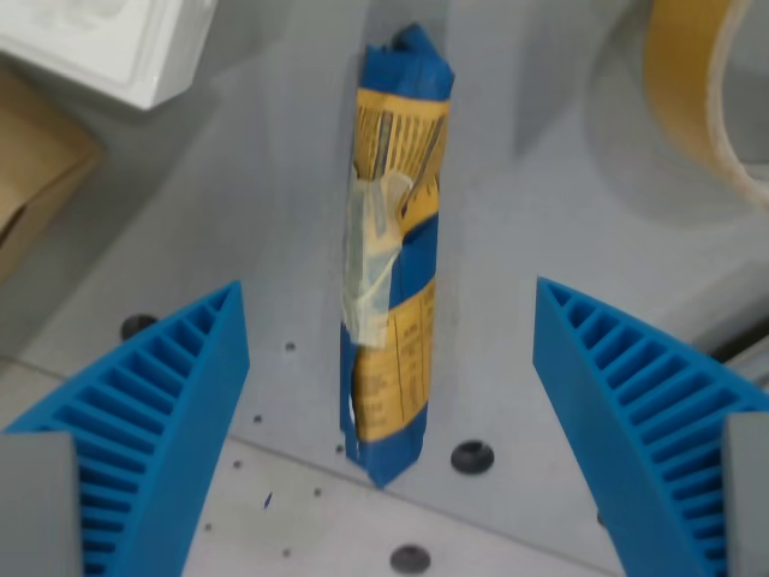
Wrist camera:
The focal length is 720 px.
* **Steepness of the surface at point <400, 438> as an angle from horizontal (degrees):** 40
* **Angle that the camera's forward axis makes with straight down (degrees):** 24
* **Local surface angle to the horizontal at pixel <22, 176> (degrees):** 79
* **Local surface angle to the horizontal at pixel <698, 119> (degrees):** 88
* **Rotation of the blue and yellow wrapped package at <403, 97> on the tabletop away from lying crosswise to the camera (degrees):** 88
